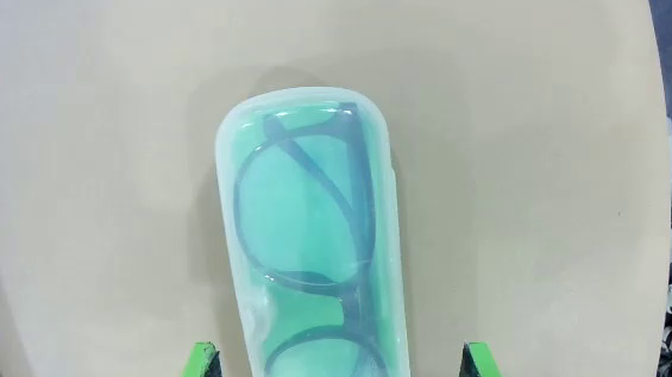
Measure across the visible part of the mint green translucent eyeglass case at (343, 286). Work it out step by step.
Physical span: about 6.6 cm
Edges: (238, 301), (401, 279)
Span in pixels = sqrt((401 - 238)^2 + (301 - 279)^2) = 164 px
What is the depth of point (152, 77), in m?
0.152
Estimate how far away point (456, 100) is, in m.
0.171
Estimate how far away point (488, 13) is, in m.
0.166
